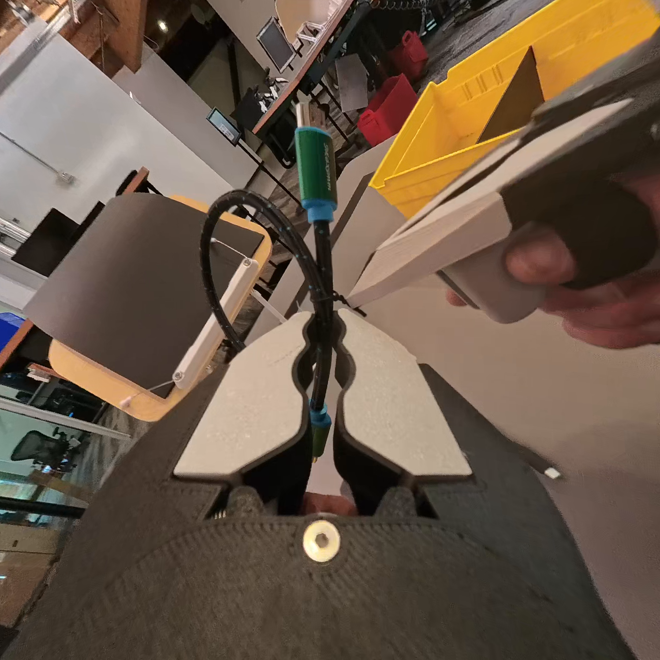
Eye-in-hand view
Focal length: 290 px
### Depth reading at the spot at pixel (350, 458)? Give it in centimetres. Reply in plain English.
Maybe 6.9 cm.

### Out of the spot at pixel (619, 184) and the spot at pixel (172, 377), which is closer in? Reply in plain English.
Looks like the spot at pixel (619, 184).

### What's the distance to the spot at pixel (142, 566) from the camera position? Give it in centimetres. Reply in plain English.
Its depth is about 4.5 cm.

### Camera-to-spot at pixel (25, 377) range? Give it in centimetres. Reply in plain English.
Close to 466.2 cm.

### Depth check: which is nearer the camera, the spot at pixel (103, 378) or the spot at pixel (610, 179)? Reply in plain English.
The spot at pixel (610, 179) is closer.

### how far is it the spot at pixel (350, 458) to the spot at pixel (142, 566)
Give it in centimetres. Reply in plain English.
My estimate is 4.2 cm.

